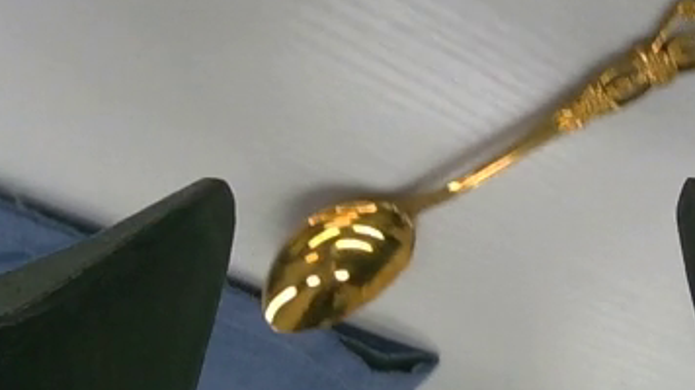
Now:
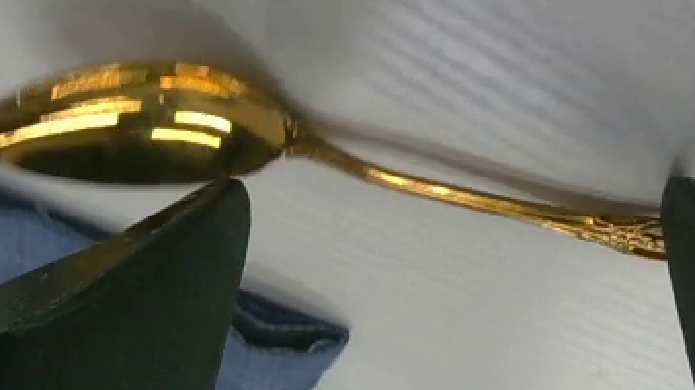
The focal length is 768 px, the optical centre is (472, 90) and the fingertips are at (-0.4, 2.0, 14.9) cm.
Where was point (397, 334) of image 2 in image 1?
[473, 352]
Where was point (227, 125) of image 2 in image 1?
[377, 233]
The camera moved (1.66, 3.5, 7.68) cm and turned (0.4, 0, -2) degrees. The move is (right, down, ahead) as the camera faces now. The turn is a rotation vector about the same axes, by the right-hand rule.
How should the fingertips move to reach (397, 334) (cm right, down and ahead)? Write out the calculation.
In image 1: (473, 352)
Lens distortion: small
Corrected for the turn = (473, 352) rotated by (-0.4, 0, 2) degrees = (464, 358)
Shift in x = 464 - 397 = 67 px
Pixels from centre = 464 - 472 = -8 px
Depth = (focal length * move right - pixels from centre * move ahead) / shift = (768 * 1.66 - (-8) * 7.68) / 67 = (1274.88 - (-61.44)) / 67 = 1336.32 / 67 = 19.9 cm
Right of the camera = (x - centre x) * depth / focal length = (397 - 472) * 19.9 / 768 = -1.9 cm
Down from the camera = (y - centre y) * depth / focal length = (334 - 90) * 19.9 / 768 = 6.3 cm
From the fingertips = (right, down, depth) - fingertips = (-1.9, 6.3, 19.9) - (-0.4, 2.0, 14.9) = (-1.5, 4.3, 5.0) cm
Between the fingers? no
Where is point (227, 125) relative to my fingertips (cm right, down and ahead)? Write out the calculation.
In image 1: (377, 233)
Lens distortion: small
Corrected for the turn = (377, 233) rotated by (-0.4, 0, 2) degrees = (372, 235)
Shift in x = 372 - 227 = 145 px
Pixels from centre = 372 - 472 = -100 px
Depth = (focal length * move right - pixels from centre * move ahead) / shift = (768 * 1.66 - (-100) * 7.68) / 145 = (1274.88 - (-768)) / 145 = 2042.88 / 145 = 14.1 cm
Right of the camera = (x - centre x) * depth / focal length = (227 - 472) * 14.1 / 768 = -4.5 cm
Down from the camera = (y - centre y) * depth / focal length = (125 - 90) * 14.1 / 768 = 0.6 cm
From the fingertips = (right, down, depth) - fingertips = (-4.5, 0.6, 14.1) - (-0.4, 2.0, 14.9) = (-4.1, -1.4, -0.8) cm
Between the fingers? maybe
